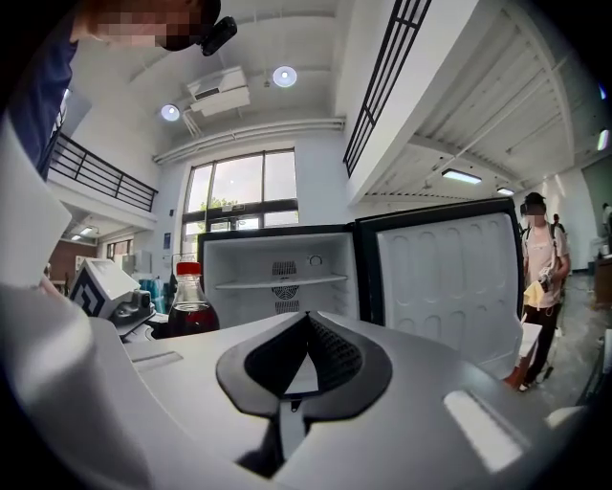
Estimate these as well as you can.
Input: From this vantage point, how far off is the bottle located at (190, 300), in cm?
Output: Estimated at 12.3 cm.
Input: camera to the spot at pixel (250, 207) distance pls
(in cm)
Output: Depth: 355.7 cm.
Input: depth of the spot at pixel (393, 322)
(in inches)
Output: I'd estimate 10.0 in.
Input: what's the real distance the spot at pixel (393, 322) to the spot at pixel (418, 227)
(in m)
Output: About 0.207 m apart.
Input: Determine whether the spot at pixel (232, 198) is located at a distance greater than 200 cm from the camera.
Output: yes
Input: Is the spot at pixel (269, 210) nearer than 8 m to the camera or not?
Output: yes
